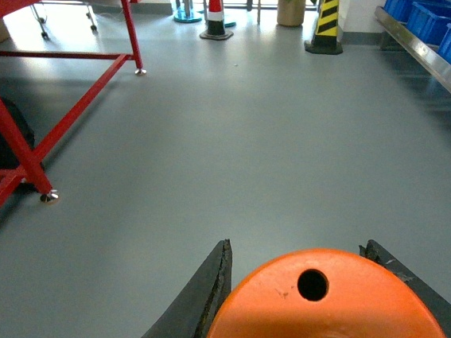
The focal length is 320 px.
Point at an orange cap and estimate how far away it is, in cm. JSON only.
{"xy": [319, 311], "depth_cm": 6.2}
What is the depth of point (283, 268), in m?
0.07
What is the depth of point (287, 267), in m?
0.07
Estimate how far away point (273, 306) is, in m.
0.06
